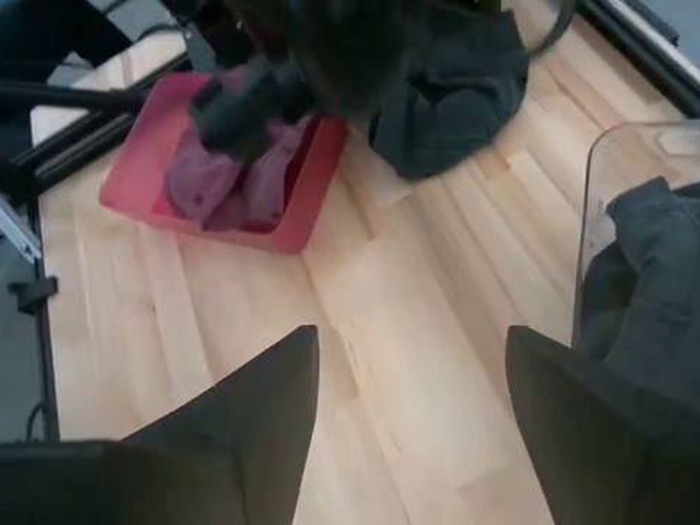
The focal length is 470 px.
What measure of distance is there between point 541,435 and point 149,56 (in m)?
0.81

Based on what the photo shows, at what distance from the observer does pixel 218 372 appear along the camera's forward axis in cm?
49.4

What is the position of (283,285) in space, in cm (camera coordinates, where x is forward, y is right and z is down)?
(50.5, -7.0, 2.4)

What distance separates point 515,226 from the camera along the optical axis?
44.1cm

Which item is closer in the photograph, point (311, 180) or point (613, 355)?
point (613, 355)

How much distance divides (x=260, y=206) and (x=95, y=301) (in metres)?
0.29

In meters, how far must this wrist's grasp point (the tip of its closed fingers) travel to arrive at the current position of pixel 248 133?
0.23

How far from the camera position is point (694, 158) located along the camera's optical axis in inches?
16.00

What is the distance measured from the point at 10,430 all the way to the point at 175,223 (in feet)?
5.30

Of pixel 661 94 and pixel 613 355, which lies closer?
pixel 613 355

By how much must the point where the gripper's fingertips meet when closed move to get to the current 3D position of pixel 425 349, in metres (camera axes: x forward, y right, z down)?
(0.320, 0.053, 0.060)

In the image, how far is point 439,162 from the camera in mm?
479

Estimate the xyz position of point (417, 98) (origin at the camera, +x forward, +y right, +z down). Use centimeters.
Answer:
(49.2, 7.1, -17.2)

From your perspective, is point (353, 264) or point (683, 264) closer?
point (683, 264)

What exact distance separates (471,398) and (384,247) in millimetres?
170

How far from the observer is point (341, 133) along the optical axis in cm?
52.8

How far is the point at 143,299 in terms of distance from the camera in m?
0.56

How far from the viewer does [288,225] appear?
0.46 meters

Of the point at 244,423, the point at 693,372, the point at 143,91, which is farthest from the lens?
the point at 143,91

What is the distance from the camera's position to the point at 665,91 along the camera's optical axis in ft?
1.42

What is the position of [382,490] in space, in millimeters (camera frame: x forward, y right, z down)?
(397, 28, 194)

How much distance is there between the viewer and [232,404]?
67mm

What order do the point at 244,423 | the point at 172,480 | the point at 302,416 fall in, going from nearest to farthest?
the point at 172,480 → the point at 244,423 → the point at 302,416

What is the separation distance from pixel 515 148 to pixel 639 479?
0.45 metres

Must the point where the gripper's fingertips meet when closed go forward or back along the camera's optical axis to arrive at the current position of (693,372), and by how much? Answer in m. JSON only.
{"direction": "forward", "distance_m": 0.156}

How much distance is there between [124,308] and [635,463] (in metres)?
0.59

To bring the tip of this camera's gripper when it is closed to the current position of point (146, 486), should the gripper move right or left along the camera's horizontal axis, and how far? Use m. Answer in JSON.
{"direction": "left", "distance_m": 0.032}
